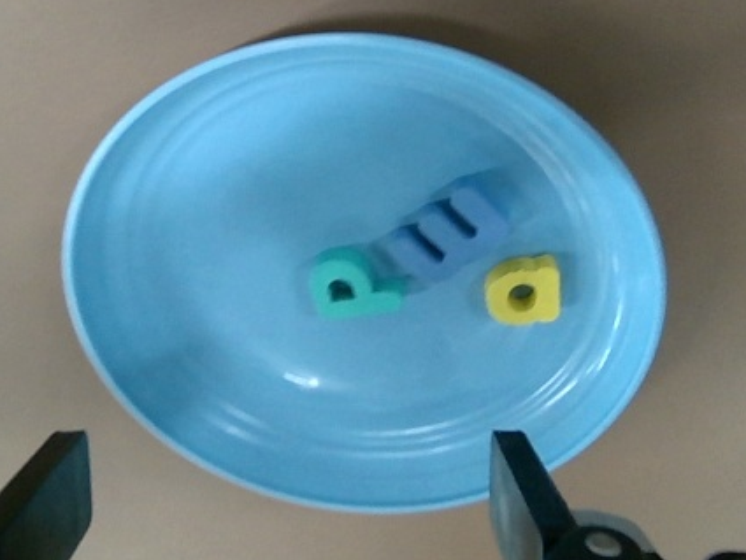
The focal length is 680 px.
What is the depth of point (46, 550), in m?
0.127
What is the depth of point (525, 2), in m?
0.195
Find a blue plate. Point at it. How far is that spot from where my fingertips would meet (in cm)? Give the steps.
Where the fingertips would meet: at (292, 445), depth ~ 16.4 cm
Blue plate: at (288, 150), depth ~ 21.8 cm
Forward = object depth - fingertip depth = 21.8 - 16.4 = 5.4 cm
Right of the fingertips ~ -0.5 cm
Down from the fingertips ~ -7.5 cm
Total distance = sqrt(forward**2 + right**2 + down**2) = sqrt(5.4**2 + (-0.5)**2 + (-7.5)**2) = 9.3 cm
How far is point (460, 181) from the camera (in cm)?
21.6
